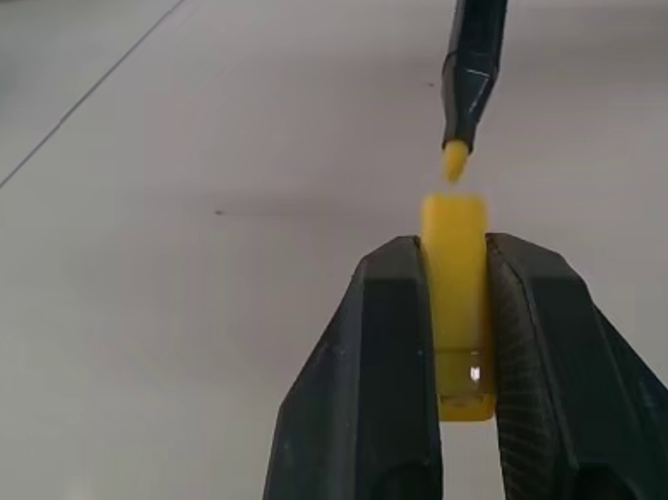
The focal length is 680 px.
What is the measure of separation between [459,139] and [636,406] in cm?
5.8

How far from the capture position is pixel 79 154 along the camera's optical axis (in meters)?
0.31

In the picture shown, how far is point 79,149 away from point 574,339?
28.6 cm

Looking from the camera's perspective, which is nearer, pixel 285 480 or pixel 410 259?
pixel 285 480

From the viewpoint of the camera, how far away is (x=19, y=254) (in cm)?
27.1

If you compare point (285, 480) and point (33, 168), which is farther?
point (33, 168)

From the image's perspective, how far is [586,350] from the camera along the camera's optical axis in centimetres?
6.8

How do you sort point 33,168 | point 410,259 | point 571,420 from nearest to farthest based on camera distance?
point 571,420, point 410,259, point 33,168

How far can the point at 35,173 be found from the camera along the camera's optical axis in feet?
1.01

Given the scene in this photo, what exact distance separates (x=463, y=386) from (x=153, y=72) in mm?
302

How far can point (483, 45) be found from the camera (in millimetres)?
114

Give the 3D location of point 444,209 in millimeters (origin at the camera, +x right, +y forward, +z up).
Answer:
(16, 97, 6)

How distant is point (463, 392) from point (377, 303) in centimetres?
2.1

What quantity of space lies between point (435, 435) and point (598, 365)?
0.02 metres

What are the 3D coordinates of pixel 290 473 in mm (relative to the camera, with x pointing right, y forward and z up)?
(-4, 64, -20)

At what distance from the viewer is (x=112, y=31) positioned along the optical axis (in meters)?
0.39

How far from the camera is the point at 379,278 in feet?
0.26

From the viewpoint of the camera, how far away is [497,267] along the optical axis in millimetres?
88

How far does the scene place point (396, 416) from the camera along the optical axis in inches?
2.49

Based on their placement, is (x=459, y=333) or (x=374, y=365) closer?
(x=374, y=365)

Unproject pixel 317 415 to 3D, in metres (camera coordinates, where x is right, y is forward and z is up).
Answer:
(-0.001, 0.067, -0.016)

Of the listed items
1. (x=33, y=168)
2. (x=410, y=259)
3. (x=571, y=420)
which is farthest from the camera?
(x=33, y=168)
